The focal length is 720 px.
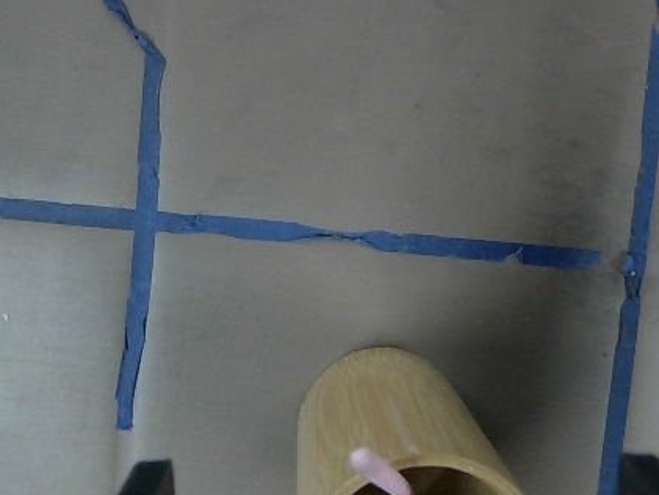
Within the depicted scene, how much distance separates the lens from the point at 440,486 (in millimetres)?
344

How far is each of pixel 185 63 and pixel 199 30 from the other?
1.7 cm

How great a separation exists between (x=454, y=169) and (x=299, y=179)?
0.075m

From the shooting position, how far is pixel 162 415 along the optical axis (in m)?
0.358

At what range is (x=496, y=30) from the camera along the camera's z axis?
33.7 cm

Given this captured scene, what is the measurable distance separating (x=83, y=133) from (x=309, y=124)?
4.17 inches

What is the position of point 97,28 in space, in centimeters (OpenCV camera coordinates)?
(-10.8, -10.2, 33.4)

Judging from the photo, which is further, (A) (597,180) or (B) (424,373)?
(A) (597,180)

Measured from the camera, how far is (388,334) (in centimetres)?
35.4

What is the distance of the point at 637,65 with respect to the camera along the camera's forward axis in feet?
1.116

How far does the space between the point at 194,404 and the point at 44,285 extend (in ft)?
0.301

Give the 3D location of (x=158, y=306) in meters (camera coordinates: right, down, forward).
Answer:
(-0.082, 0.028, 0.351)

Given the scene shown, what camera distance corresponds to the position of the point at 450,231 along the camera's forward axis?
1.145 feet

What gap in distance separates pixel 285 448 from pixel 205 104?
0.171 m

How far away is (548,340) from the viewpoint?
14.02 inches

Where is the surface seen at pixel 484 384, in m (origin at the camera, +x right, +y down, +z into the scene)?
(0.076, 0.067, 0.358)

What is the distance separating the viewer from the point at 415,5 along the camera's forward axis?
13.20 inches

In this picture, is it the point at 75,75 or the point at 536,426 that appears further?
the point at 536,426

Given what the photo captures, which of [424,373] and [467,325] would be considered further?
[467,325]

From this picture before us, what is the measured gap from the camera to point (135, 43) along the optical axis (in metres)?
0.336

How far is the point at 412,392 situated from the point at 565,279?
11.2 cm
